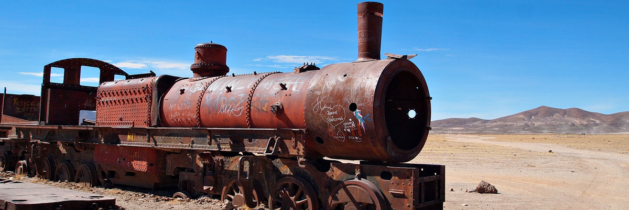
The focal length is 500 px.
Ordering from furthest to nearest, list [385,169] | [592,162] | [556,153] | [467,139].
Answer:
1. [467,139]
2. [556,153]
3. [592,162]
4. [385,169]

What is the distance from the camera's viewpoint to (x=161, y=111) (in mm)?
10625

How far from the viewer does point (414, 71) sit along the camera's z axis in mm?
7988

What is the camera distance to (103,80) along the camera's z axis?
1395 cm

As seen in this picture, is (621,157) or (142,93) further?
(621,157)

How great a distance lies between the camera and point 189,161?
9.96 metres

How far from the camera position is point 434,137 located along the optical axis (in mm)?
67250

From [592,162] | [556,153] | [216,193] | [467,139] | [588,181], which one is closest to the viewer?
[216,193]

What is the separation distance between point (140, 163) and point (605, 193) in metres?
10.8

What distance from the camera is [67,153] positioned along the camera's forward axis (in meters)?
13.2

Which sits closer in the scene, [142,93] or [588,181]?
[142,93]

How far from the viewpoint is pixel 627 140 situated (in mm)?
49594

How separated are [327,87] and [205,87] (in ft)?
10.8

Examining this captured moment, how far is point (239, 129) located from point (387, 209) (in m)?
3.03

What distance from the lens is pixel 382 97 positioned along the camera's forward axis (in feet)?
23.6

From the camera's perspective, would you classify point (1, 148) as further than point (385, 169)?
Yes

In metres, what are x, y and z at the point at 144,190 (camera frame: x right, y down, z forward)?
(-3.84, 1.93, 11.36)

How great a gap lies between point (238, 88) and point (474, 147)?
95.7ft

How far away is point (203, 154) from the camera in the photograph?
9500mm

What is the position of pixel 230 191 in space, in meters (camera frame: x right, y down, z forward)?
(-1.56, 1.61, 9.35)

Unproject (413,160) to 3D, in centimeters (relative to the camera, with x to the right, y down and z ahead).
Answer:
(438, 244, 2219)

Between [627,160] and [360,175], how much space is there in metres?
20.2

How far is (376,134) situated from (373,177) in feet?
2.17
